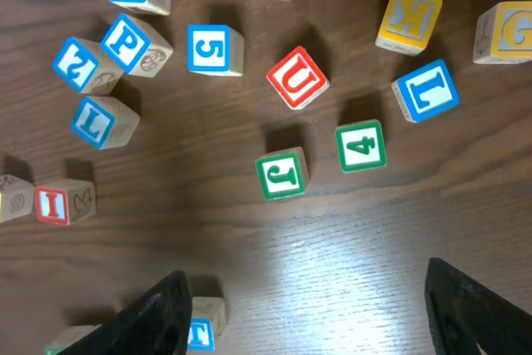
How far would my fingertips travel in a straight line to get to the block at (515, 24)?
7.7 in
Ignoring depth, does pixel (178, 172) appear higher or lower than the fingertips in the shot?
Higher
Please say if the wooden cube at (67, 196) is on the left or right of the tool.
Left
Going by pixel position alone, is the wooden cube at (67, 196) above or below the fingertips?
Above
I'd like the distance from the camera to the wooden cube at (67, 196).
10.1 in
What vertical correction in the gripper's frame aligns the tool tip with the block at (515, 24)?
Up by 3.0 in
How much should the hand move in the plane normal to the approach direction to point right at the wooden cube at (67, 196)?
Left by 7.4 in and down by 2.0 in
